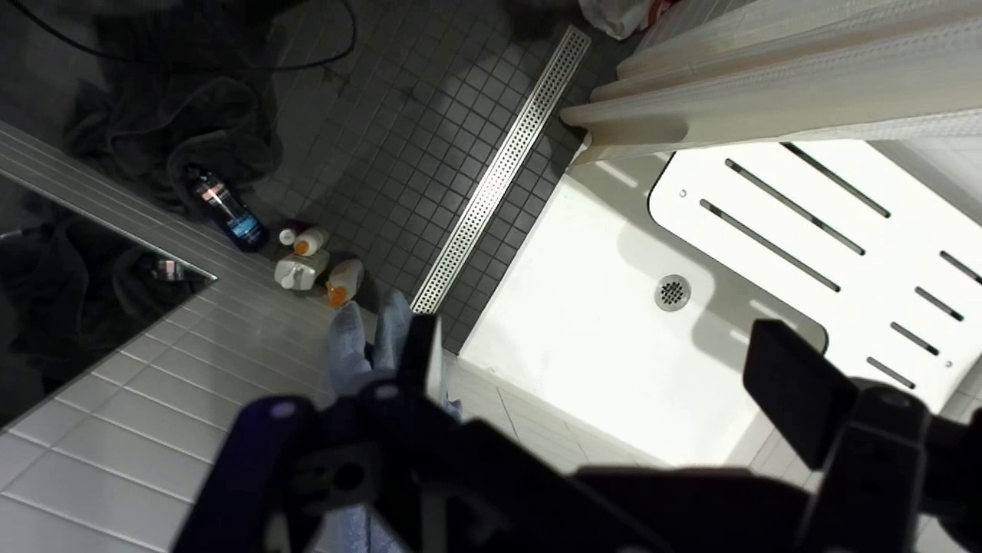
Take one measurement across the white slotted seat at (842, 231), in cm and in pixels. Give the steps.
True span ~ 34.6 cm
Endpoints: (790, 305), (893, 162)
Span in the image = sqrt((893 - 790)**2 + (305 - 162)**2) = 176 px
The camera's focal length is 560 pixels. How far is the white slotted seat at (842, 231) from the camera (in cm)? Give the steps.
Depth = focal length * true span / span in the image = 560 * 34.6 / 176 = 110.1 cm
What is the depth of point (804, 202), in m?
1.129
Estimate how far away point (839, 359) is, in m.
1.237
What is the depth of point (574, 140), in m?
1.547
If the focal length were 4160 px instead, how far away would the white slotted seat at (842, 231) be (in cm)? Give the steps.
Depth = focal length * true span / span in the image = 4160 * 34.6 / 176 = 817.8 cm
